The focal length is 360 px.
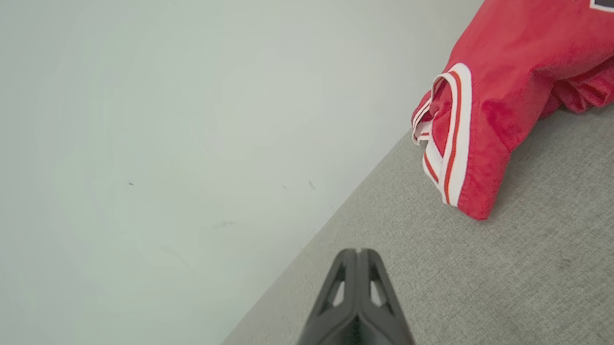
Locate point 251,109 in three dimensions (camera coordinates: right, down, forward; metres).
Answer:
(-0.058, -0.067, 0.407)

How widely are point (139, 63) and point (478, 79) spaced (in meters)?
0.304

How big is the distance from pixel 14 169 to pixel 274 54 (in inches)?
10.80

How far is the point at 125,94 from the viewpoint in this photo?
0.368 meters

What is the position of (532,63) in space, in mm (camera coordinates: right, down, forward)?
(106, -52, 160)

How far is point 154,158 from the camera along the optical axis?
401mm

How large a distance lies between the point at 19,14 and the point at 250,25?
21.2 centimetres

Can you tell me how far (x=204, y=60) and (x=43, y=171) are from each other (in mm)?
184

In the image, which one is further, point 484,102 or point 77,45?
point 77,45

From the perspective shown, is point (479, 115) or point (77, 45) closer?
point (479, 115)

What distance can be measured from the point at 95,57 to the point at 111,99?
0.038m

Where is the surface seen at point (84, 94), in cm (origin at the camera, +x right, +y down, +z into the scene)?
(-20.3, -7.1, 36.4)

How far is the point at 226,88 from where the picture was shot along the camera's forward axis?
0.390m

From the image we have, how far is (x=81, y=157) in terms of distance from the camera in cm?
37.5

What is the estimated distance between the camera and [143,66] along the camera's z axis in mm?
362

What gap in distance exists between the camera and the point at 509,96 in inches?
6.42

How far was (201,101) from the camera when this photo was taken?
386 millimetres

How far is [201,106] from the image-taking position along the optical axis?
0.388 meters

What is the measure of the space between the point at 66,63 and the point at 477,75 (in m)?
0.359

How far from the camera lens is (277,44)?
1.306 feet

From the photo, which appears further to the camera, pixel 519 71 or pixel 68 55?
pixel 68 55
